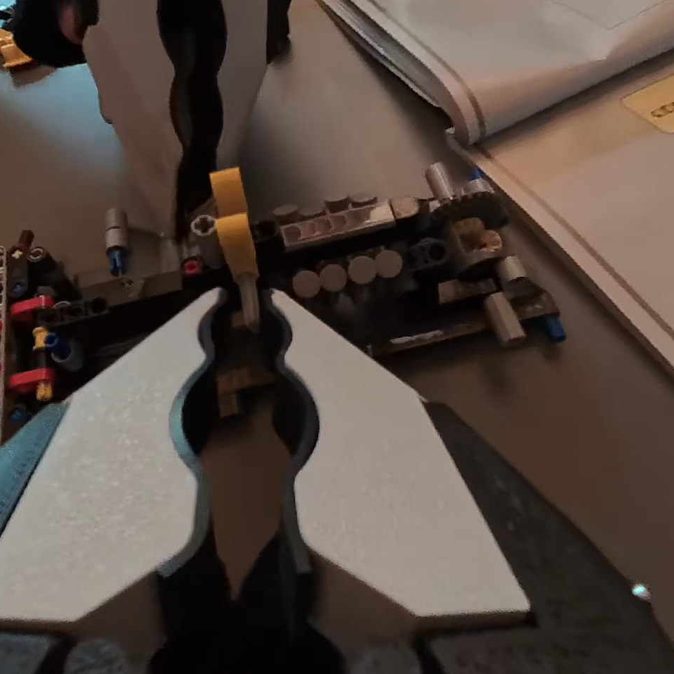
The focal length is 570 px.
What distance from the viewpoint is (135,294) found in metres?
0.169

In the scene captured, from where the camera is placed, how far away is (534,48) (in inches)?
9.31

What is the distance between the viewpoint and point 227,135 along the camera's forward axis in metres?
0.188

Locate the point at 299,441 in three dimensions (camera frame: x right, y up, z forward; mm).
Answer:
(-8, -19, 102)

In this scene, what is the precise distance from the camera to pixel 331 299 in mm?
177

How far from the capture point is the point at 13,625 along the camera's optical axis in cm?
5.7

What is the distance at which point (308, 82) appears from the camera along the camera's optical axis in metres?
0.262

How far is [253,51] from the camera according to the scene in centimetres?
19.3

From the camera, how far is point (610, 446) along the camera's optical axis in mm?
176

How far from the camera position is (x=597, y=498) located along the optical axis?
0.554 feet
